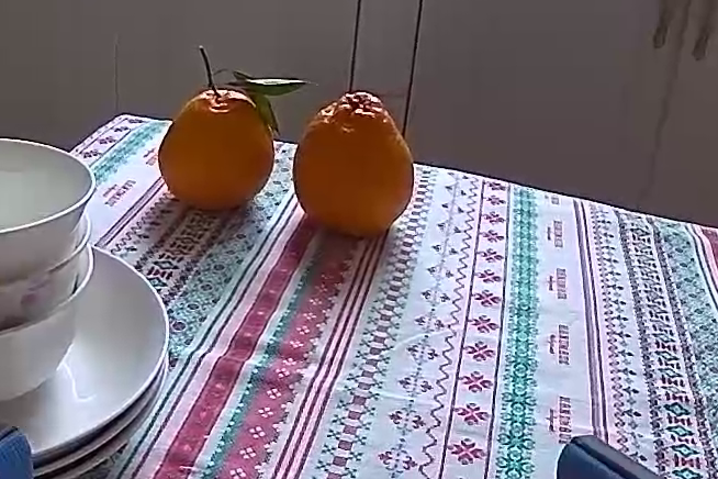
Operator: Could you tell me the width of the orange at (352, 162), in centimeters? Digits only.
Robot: 7.8
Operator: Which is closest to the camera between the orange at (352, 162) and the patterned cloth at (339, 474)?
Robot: patterned cloth
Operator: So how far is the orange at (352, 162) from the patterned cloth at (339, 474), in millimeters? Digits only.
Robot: 221
